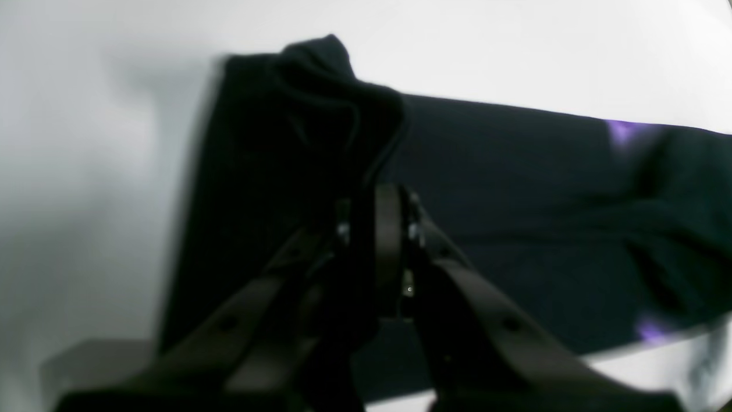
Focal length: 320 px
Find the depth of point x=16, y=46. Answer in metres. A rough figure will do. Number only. 0.15
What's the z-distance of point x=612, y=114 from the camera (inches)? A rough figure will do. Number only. 10
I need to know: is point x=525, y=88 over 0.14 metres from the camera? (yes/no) Yes.
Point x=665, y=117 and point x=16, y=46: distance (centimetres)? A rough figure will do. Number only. 46
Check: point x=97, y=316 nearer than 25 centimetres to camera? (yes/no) Yes.
